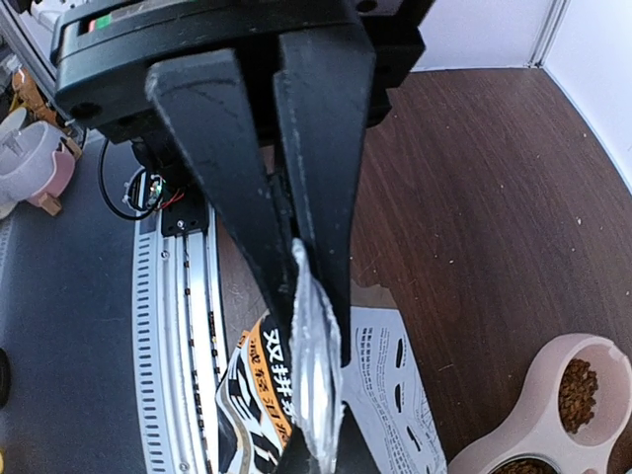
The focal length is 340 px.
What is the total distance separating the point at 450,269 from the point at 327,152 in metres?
0.366

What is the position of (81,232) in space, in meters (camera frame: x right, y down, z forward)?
(-0.386, -0.003, 0.446)

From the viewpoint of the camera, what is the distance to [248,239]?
69mm

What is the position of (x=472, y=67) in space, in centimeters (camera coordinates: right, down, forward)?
(30.7, -33.8, 57.4)

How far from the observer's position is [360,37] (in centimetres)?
6.4

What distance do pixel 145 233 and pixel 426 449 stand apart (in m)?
0.435

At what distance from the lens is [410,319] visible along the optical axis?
0.370 meters

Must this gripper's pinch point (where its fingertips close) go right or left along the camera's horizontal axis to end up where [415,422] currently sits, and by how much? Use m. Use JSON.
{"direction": "right", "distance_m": 0.058}

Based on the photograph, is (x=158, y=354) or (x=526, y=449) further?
(x=158, y=354)

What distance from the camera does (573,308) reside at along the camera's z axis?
0.353 meters

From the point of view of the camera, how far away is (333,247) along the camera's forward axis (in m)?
0.073

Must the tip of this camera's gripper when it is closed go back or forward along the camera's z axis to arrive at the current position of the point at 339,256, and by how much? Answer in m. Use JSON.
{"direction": "back", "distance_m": 0.018}

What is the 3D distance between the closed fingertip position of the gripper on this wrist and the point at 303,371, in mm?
33

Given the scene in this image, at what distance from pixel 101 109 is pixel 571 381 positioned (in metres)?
0.477

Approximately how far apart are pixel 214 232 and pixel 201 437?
262 mm

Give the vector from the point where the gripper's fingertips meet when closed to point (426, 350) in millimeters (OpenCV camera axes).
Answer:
(117, 76, 260)

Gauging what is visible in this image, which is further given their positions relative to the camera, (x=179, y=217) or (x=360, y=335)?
(x=179, y=217)

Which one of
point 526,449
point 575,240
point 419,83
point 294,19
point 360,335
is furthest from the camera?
point 419,83

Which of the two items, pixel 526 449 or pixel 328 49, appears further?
pixel 526 449

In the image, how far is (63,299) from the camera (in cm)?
39.7

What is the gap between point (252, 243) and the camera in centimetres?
6.9

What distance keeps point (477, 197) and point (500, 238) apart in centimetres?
6.7

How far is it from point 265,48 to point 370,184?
0.398 meters

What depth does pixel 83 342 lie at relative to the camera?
36.8cm

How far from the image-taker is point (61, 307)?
392mm

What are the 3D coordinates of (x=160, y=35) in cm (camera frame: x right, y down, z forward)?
(-3.3, -4.1, 5.5)

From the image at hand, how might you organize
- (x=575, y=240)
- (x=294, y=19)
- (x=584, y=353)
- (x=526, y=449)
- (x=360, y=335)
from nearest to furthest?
(x=294, y=19) → (x=360, y=335) → (x=526, y=449) → (x=584, y=353) → (x=575, y=240)
